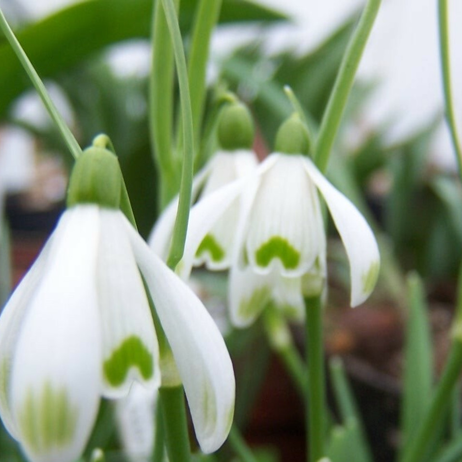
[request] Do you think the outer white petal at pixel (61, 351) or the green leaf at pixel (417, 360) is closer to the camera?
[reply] The outer white petal
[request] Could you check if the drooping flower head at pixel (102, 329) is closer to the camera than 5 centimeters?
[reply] No
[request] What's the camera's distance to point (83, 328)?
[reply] 10.4 centimeters
